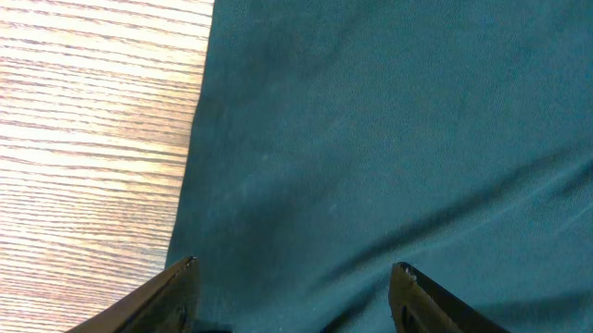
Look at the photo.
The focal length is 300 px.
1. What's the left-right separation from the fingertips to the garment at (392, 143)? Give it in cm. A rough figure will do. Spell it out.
right by six centimetres
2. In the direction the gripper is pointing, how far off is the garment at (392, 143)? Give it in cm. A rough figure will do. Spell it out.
eleven centimetres
